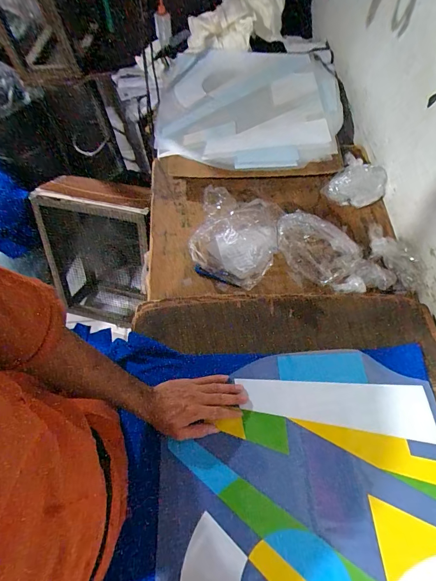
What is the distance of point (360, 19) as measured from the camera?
909mm

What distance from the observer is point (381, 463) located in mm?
531

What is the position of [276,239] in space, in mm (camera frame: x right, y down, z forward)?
(140, -121, 773)

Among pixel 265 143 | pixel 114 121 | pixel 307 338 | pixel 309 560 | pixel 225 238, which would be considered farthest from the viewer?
pixel 114 121

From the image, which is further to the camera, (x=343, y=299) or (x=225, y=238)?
(x=225, y=238)

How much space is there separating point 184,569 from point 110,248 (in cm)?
119.6

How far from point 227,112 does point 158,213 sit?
1.185 ft

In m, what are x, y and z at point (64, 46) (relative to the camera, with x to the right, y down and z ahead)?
(-0.579, -0.925, 1.223)

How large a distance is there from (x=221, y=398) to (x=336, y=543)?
0.877 feet

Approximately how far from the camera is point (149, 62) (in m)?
1.068

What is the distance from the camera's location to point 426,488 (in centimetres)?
51.3

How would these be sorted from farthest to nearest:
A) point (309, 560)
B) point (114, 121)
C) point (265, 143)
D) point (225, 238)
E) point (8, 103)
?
point (114, 121), point (8, 103), point (265, 143), point (225, 238), point (309, 560)

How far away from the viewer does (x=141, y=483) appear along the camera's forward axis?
1.718 ft

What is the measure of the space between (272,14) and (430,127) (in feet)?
2.833

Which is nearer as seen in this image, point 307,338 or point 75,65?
point 307,338

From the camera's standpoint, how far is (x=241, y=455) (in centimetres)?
54.3

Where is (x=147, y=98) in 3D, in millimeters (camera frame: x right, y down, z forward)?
(-247, -677, 1138)

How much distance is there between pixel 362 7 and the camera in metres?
0.868

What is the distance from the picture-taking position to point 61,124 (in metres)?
1.460

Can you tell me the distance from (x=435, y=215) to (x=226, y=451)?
0.606m

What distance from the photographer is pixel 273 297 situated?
0.707 m

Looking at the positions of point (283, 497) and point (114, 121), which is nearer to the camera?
point (283, 497)

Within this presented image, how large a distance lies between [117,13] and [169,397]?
1.143m
